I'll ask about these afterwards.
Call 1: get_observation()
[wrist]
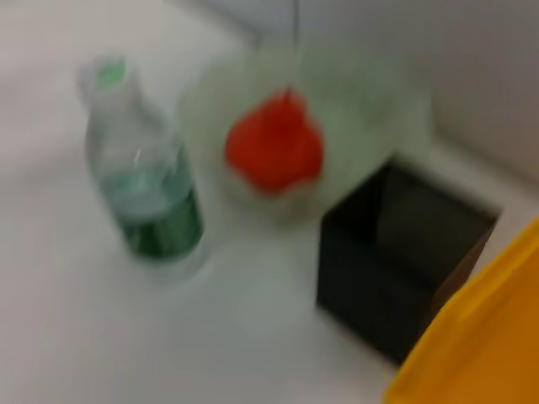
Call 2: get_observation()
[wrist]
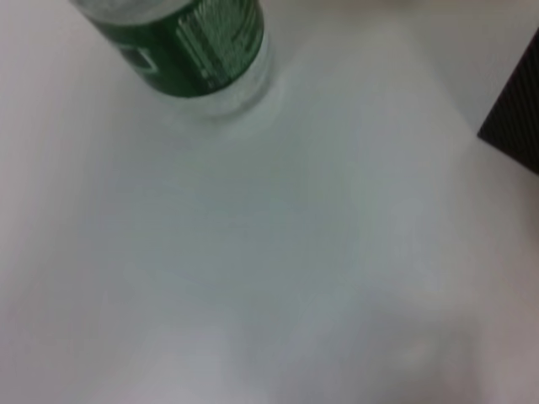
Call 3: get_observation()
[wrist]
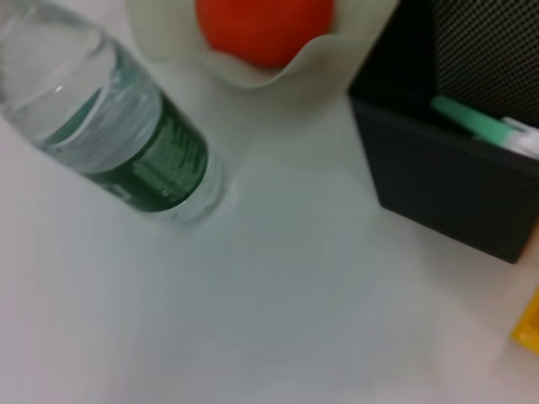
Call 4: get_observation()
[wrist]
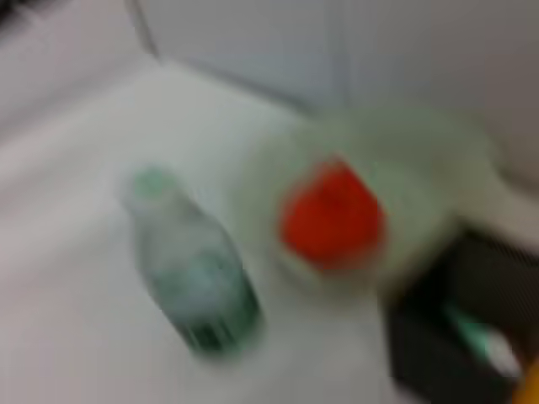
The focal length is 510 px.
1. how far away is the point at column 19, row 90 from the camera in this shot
The camera is separated from the point at column 19, row 90 by 68.9 centimetres.
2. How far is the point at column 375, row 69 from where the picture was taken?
The z-distance from the camera to the point at column 375, row 69 is 49.8 centimetres.
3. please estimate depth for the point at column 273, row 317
The point at column 273, row 317 lies at roughly 40.3 centimetres from the camera.
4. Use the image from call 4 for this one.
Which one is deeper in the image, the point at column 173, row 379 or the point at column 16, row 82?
For the point at column 16, row 82 versus the point at column 173, row 379, the deeper object is the point at column 16, row 82.
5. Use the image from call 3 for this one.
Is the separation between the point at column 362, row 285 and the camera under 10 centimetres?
no
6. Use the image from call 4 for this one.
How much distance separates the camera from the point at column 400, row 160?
The distance between the camera and the point at column 400, row 160 comes out to 50.1 centimetres.
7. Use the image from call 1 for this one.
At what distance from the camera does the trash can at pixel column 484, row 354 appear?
Seen from the camera, the trash can at pixel column 484, row 354 lies at a depth of 32.8 centimetres.
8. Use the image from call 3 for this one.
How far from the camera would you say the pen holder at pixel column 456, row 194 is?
The scene depth at the pen holder at pixel column 456, row 194 is 20.1 centimetres.
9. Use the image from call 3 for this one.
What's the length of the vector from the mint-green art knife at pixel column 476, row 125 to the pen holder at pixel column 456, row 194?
The vector from the mint-green art knife at pixel column 476, row 125 to the pen holder at pixel column 456, row 194 has a length of 6.2 centimetres.
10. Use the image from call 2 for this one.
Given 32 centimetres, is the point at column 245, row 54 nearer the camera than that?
yes
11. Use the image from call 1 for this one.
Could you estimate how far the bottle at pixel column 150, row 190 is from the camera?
The distance between the camera and the bottle at pixel column 150, row 190 comes out to 30.4 centimetres.
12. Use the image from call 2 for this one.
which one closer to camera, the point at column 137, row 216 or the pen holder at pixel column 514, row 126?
Checking the point at column 137, row 216 against the pen holder at pixel column 514, row 126, the one with less depth is the pen holder at pixel column 514, row 126.
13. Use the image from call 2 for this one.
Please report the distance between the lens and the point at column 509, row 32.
Looking through the camera, the point at column 509, row 32 is about 21.6 centimetres away.
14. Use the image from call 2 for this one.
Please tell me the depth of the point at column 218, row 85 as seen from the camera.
Measured from the camera, the point at column 218, row 85 is 19.6 centimetres away.
